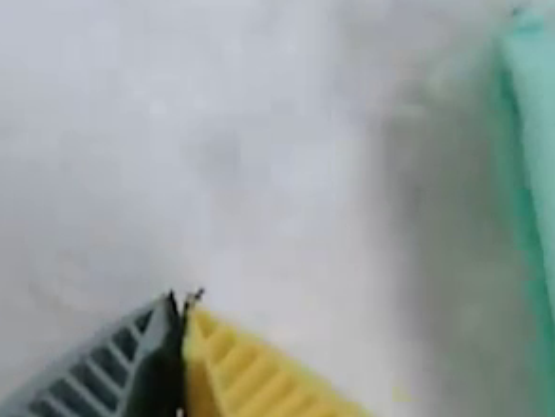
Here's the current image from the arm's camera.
Distance of the spot at pixel column 254, row 88 from the lens, in cm? Answer: 13.9
How far does the spot at pixel column 362, row 198 lie from the point of view of this shot, in cm? Answer: 14.4
how far away is the spot at pixel column 319, row 249 from the camera in this shot
Answer in cm. Answer: 14.6
I want to know how far the spot at pixel column 226, row 38 is from the camera. Answer in cm. Answer: 13.7
Could you work out the distance between the spot at pixel column 449, row 340 and the spot at pixel column 107, row 101, in cm? Answer: 7.2
What is the true 3D distance from the spot at pixel column 319, row 249 to the spot at pixel column 362, row 198, in cm? Answer: 1.1
